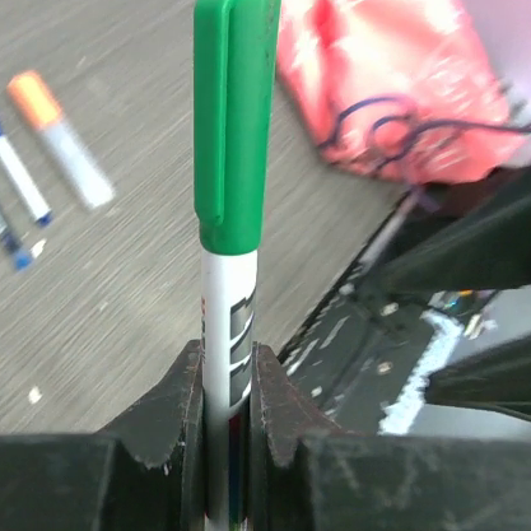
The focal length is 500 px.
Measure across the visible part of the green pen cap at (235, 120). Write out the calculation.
True size ≈ 1.2 cm
Endpoints: (194, 117), (269, 123)
Size in the image = √((269 − 194)² + (123 − 117)²) = 75 px
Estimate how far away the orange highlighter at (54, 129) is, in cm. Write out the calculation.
True size ≈ 11.7 cm
Endpoints: (17, 75), (105, 203)
Size in the image = √((105 − 17)² + (203 − 75)²) = 155 px
Depth = focal length × true size / size in the image = 500 × 11.7 / 155 = 37.7 cm
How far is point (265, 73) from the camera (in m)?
0.075
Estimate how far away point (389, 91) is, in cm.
45.6
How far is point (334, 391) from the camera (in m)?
0.430
